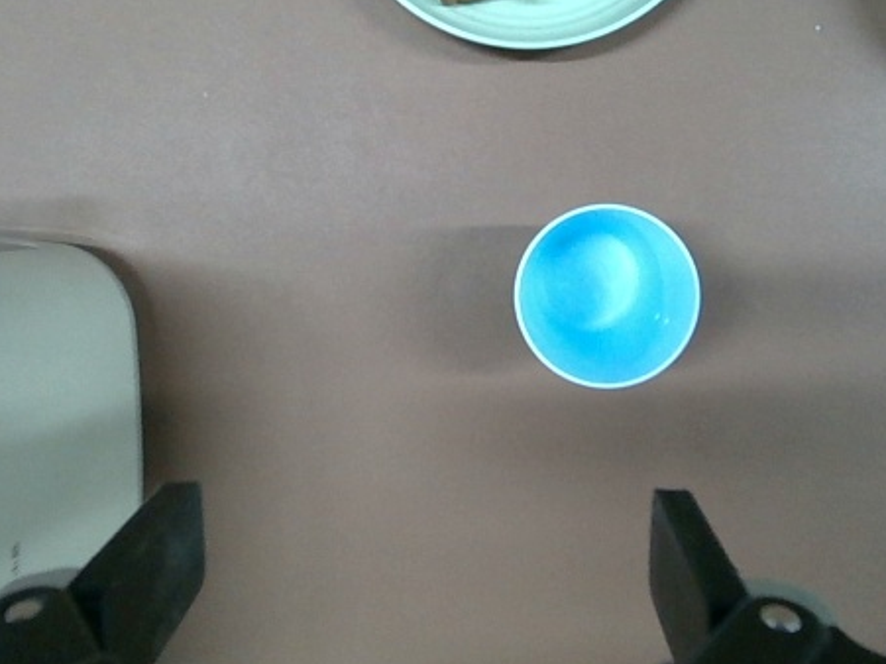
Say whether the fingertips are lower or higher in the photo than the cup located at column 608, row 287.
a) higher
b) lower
b) lower
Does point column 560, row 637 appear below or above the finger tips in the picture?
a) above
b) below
b) below
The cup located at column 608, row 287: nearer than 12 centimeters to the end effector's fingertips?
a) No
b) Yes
a) No
